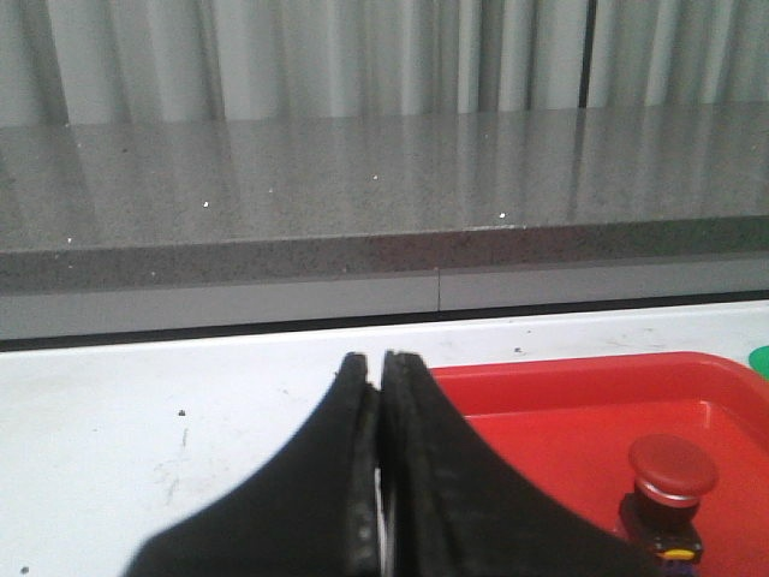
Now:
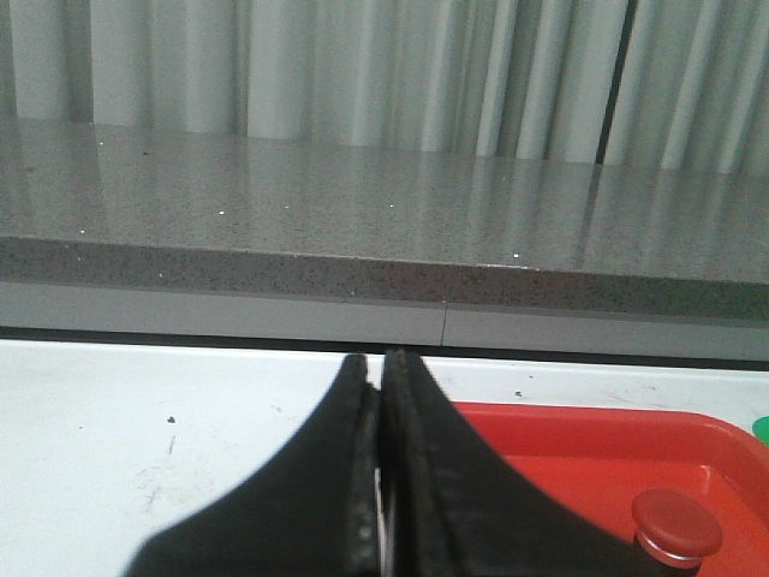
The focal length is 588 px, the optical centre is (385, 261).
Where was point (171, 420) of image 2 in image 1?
[181, 413]
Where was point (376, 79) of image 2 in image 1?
[348, 48]
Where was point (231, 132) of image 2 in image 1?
[209, 118]
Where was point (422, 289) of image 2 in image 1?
[413, 258]
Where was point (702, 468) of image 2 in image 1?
[702, 403]
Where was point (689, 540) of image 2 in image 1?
[687, 481]
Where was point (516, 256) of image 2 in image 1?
[502, 216]
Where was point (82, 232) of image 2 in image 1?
[69, 240]
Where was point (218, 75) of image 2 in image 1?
[188, 61]
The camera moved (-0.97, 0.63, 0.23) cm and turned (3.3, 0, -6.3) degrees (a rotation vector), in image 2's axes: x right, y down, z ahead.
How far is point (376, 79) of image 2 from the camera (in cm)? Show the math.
Match in image 1: (348, 48)
Lens distortion: small
Corrected for the turn = (348, 48) rotated by (-3.3, 0, 6.3) degrees = (370, 83)
Shift in x = 370 - 376 = -6 px, too small to triangulate
Depth by eye ≈ 96.7 cm
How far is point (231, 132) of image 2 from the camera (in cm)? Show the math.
Match in image 1: (209, 118)
Lens distortion: small
Corrected for the turn = (209, 118) rotated by (-3.3, 0, 6.3) degrees = (226, 135)
Shift in x = 226 - 231 = -5 px, too small to triangulate
Depth by eye ≈ 105.6 cm
